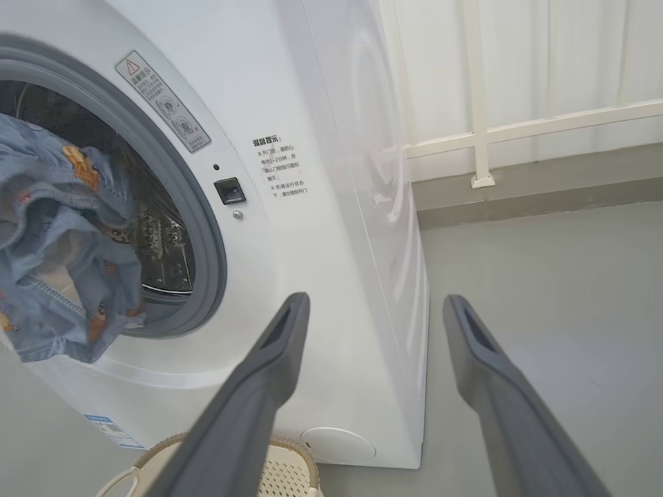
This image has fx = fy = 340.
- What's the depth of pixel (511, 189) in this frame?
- 94.0 cm
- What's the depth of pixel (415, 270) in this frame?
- 58.0 cm
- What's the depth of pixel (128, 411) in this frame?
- 54.8 cm
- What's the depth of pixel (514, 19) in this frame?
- 79.5 cm
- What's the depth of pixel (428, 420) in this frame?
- 52.4 cm
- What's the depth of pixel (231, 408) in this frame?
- 6.7 cm
